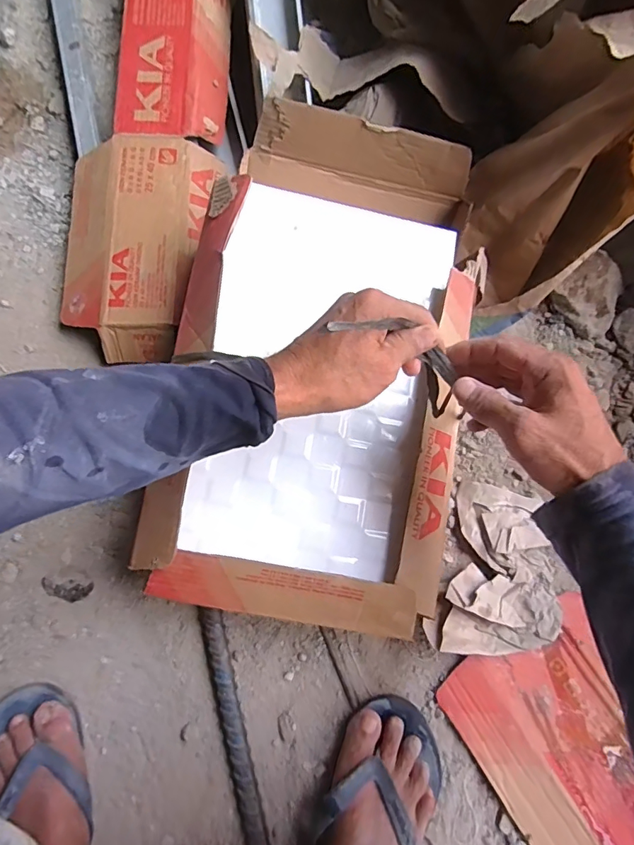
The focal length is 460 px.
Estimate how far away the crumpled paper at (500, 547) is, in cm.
51.1
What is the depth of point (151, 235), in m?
0.555
